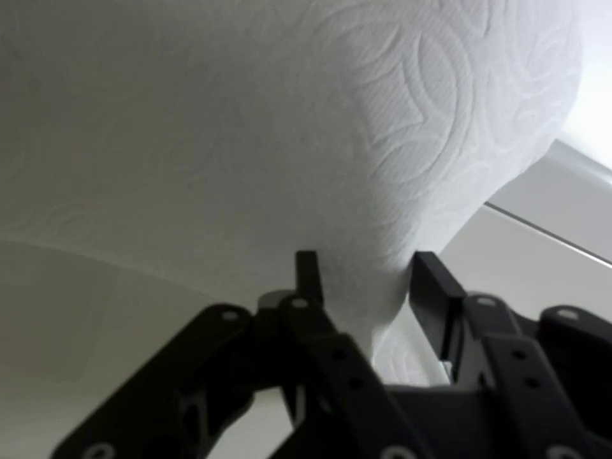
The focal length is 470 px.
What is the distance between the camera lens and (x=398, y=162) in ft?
0.51

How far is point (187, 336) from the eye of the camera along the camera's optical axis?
0.11m

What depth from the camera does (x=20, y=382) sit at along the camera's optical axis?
0.28 metres

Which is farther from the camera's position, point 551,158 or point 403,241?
point 551,158

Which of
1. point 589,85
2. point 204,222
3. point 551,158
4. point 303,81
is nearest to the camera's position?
point 303,81

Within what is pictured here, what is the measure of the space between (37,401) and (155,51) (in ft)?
0.83

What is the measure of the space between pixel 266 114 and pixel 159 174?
44 millimetres

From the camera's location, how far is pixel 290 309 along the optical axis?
4.86 inches

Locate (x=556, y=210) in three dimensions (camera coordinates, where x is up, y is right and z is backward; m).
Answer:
(0.010, 0.123, -0.239)

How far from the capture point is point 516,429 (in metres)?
0.08

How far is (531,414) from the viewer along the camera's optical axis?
80mm

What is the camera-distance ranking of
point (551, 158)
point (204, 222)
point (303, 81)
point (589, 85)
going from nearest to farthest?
point (303, 81), point (204, 222), point (551, 158), point (589, 85)

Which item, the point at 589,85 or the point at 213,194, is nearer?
the point at 213,194

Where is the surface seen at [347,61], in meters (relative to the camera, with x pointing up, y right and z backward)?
(0.051, 0.013, -0.144)

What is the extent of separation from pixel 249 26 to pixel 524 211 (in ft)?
0.55

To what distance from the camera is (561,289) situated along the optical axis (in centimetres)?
27.4

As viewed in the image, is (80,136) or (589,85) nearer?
(80,136)

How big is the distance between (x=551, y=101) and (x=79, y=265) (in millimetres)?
214

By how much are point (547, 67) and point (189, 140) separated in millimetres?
121

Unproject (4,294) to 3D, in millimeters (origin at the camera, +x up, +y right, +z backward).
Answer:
(-34, -156, -233)

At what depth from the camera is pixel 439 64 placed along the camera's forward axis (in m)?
0.15

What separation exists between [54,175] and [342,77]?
0.10m

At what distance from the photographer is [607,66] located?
513mm
